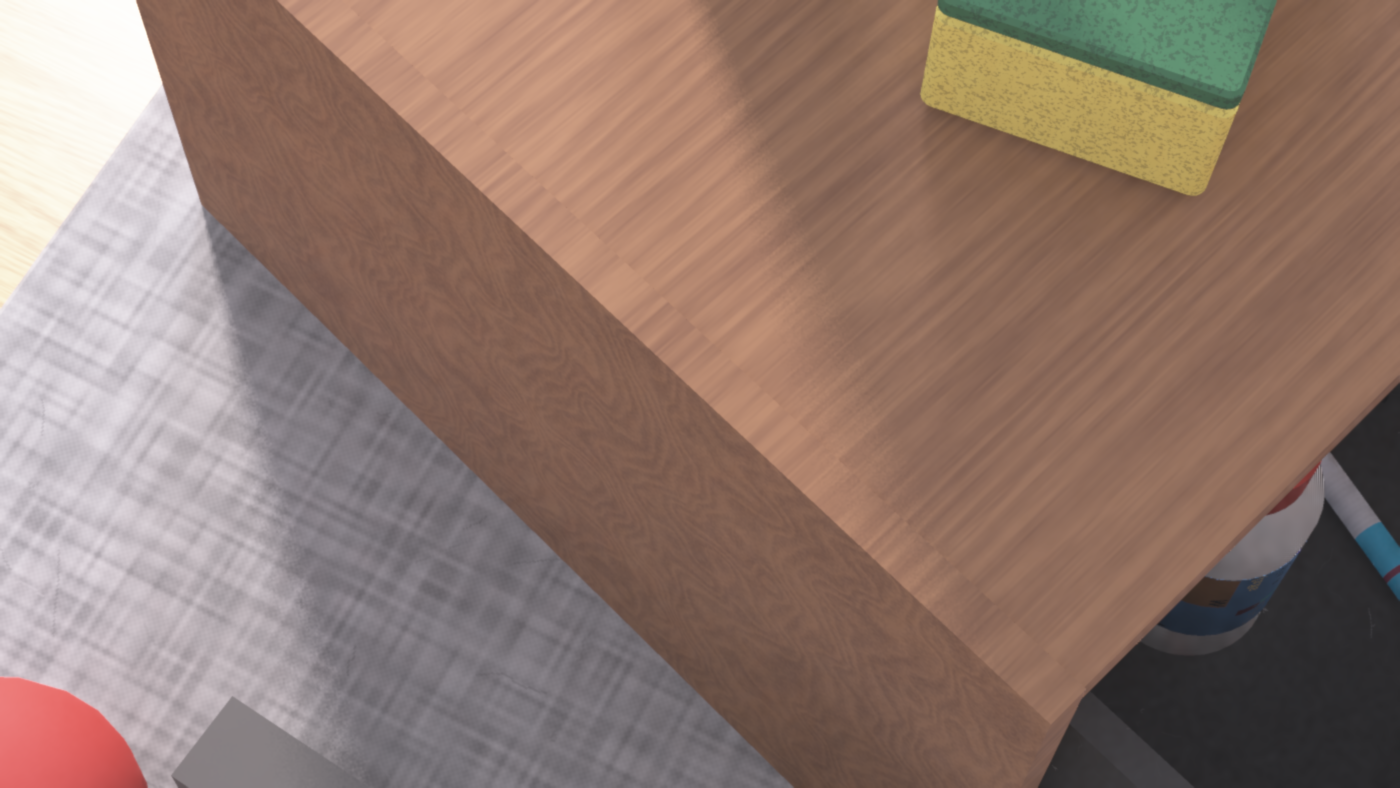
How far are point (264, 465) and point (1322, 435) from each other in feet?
0.970

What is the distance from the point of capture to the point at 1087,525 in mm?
483

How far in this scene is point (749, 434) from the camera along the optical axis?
48.9cm

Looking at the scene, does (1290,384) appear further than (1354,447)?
No

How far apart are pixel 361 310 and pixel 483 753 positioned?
11.6 centimetres

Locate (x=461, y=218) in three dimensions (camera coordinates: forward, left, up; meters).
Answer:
(0.532, 0.050, 0.037)

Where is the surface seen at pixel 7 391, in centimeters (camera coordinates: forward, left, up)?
(68.0, 18.4, 0.1)

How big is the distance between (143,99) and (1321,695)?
1067 millimetres

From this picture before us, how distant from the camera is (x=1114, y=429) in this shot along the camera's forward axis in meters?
0.492

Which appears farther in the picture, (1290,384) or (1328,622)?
(1328,622)

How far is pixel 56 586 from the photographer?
2.155 ft

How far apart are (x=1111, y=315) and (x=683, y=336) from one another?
0.084 m

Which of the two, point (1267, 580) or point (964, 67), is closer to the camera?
point (964, 67)

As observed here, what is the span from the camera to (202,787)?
600 mm

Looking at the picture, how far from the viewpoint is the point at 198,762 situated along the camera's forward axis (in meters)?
0.603

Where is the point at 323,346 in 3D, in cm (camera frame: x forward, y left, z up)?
(68.7, 10.1, 1.3)

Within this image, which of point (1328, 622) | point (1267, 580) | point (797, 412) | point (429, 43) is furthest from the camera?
point (1328, 622)

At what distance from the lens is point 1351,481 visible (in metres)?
0.662

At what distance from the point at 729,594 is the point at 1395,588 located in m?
0.186

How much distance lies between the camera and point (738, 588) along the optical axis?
22.01 inches

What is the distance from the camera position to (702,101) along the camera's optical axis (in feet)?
1.709

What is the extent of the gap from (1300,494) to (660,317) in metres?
0.166

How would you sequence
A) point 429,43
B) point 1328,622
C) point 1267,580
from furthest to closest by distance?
point 1328,622, point 1267,580, point 429,43
